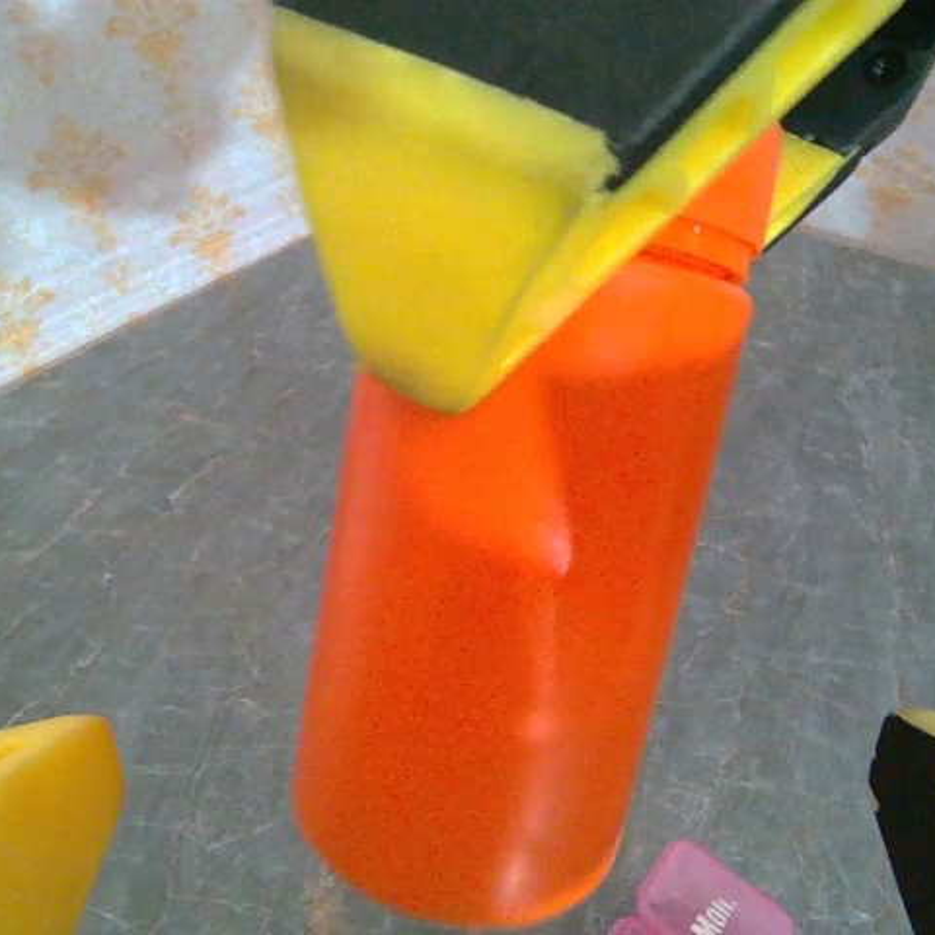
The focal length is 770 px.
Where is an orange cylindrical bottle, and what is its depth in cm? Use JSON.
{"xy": [515, 540], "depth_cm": 9.2}
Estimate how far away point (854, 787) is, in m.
0.268
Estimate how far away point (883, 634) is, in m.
0.315
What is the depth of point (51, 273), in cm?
44.5
